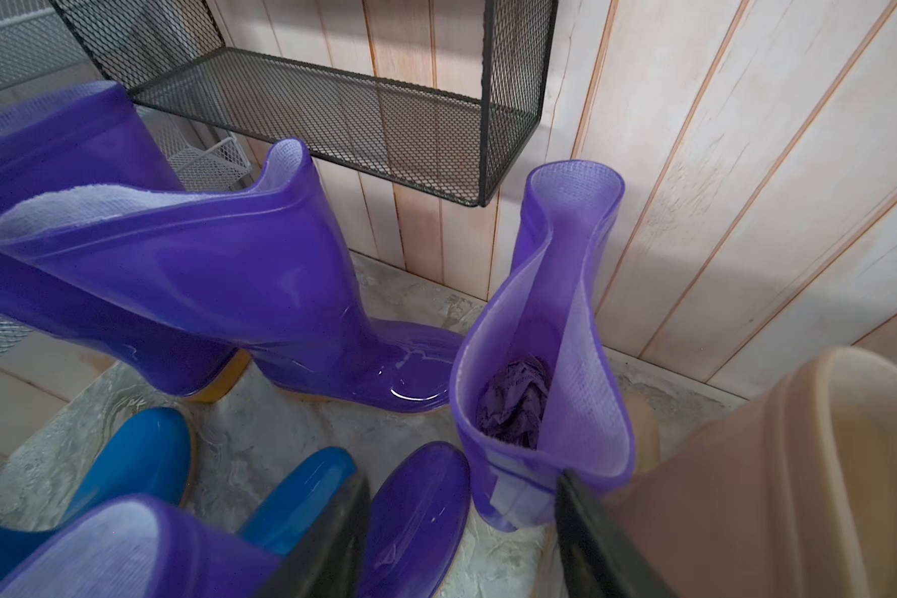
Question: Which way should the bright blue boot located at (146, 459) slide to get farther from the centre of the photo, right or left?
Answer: left

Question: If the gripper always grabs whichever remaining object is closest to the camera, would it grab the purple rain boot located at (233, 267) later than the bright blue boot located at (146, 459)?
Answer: no

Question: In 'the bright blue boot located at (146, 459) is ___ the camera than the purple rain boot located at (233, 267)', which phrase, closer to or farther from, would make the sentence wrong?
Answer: closer to

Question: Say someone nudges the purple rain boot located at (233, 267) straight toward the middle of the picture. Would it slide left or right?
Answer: right

